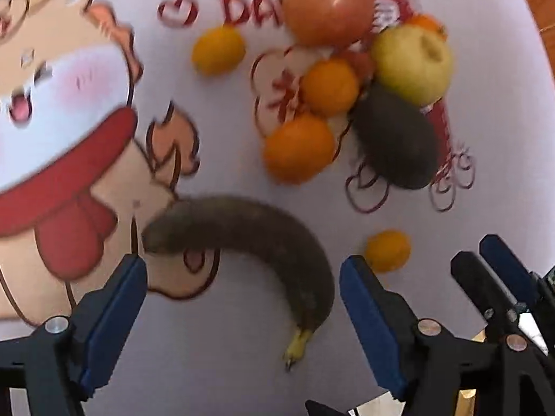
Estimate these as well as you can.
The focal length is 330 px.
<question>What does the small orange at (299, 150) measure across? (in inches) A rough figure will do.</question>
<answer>It measures about 2 in.</answer>
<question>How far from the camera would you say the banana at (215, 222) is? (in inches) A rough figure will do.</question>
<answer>The banana at (215, 222) sits about 7 in away.</answer>
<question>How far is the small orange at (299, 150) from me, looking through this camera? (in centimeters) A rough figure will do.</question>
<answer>19 cm or so.</answer>
